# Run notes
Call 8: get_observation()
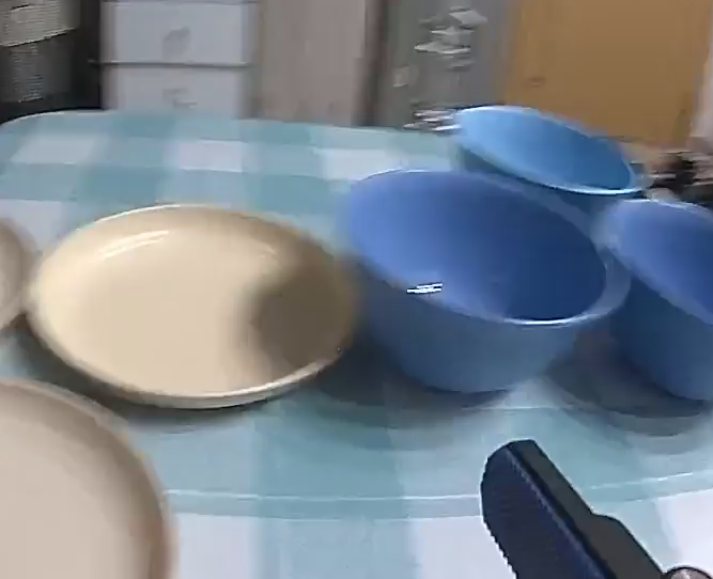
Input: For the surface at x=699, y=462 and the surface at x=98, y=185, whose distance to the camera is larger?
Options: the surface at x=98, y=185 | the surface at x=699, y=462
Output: the surface at x=98, y=185
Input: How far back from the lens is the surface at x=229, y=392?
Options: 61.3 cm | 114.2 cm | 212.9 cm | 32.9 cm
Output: 32.9 cm
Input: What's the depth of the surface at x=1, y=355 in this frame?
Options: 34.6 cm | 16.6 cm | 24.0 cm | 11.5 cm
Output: 34.6 cm
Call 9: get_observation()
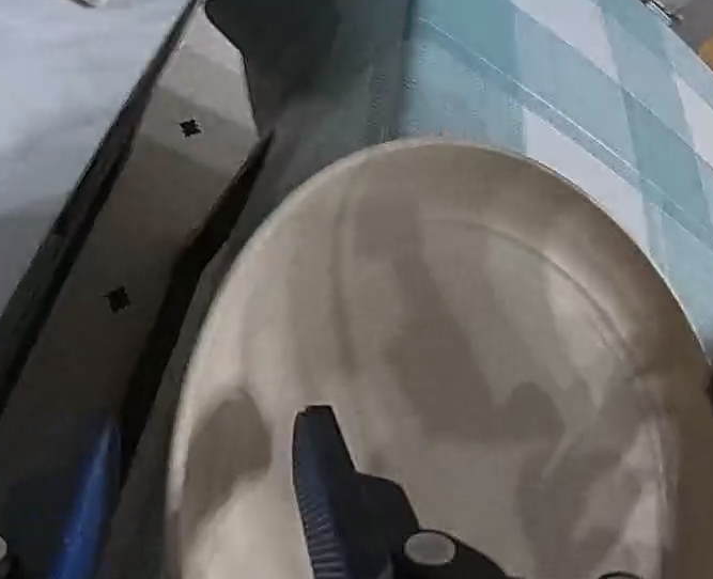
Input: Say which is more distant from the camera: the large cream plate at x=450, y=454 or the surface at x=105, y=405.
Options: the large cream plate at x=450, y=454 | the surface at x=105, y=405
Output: the surface at x=105, y=405
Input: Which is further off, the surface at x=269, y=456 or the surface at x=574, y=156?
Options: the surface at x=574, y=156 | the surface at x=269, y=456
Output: the surface at x=574, y=156
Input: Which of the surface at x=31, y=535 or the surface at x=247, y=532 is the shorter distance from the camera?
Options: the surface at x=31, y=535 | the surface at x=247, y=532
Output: the surface at x=31, y=535
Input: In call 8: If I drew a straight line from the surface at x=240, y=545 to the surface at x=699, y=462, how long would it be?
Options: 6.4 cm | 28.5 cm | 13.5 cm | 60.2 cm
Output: 28.5 cm
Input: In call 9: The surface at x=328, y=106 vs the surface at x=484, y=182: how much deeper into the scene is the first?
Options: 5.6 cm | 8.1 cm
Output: 8.1 cm
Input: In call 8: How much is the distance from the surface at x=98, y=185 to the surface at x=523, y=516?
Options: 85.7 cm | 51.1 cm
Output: 51.1 cm
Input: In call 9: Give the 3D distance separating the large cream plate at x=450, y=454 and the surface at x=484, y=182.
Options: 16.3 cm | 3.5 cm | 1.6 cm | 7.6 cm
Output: 7.6 cm
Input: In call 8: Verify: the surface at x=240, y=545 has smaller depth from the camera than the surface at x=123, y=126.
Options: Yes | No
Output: Yes
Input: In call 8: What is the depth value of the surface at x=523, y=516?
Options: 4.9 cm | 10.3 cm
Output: 10.3 cm
